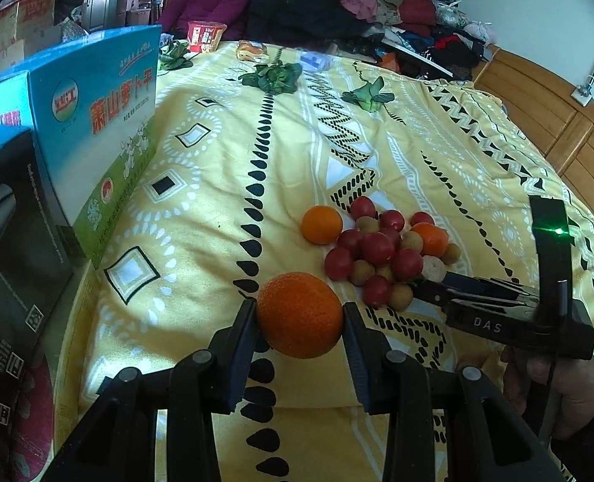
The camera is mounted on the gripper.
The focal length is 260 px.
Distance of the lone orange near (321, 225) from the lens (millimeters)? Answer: That's 225 millimeters.
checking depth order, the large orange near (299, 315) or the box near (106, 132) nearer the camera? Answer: That's the large orange.
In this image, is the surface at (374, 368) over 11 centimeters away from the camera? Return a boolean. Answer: false
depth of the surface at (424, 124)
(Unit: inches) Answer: That's 24.0 inches.
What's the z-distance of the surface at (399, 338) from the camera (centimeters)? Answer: Approximately 18.0 centimeters.
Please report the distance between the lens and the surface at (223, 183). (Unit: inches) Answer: About 9.3 inches.
